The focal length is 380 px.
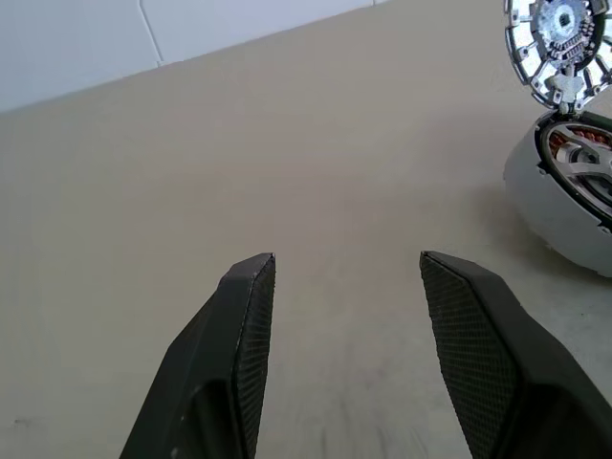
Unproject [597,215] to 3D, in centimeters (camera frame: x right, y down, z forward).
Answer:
(12.5, -0.8, 16.0)

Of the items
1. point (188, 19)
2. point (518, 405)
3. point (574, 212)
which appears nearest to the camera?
point (518, 405)

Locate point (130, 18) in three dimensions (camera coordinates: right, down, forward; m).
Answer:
(-0.248, -0.300, 0.512)

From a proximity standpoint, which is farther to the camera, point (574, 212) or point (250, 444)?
point (574, 212)

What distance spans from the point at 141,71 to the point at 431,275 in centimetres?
59.5

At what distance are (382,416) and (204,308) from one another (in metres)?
0.107

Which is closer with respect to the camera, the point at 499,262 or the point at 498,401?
the point at 498,401

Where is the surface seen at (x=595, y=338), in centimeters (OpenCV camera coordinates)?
(12.7, 4.6, 16.3)

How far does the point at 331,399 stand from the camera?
155mm

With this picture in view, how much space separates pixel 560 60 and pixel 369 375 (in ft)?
0.600

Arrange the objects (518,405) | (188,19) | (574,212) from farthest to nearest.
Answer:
(188,19)
(574,212)
(518,405)

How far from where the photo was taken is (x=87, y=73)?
0.526 meters

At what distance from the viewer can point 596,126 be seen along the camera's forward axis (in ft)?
0.651

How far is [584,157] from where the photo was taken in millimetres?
188

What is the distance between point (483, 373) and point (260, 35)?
2.076 ft

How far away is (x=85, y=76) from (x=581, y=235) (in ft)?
2.016

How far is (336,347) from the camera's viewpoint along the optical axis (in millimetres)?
169

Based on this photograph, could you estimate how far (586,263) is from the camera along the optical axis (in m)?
0.172

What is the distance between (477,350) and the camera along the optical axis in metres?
0.070

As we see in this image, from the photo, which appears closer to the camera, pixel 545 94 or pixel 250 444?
pixel 250 444

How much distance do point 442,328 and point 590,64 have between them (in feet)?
0.592

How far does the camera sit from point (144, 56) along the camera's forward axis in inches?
21.41

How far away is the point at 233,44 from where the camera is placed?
1.906ft
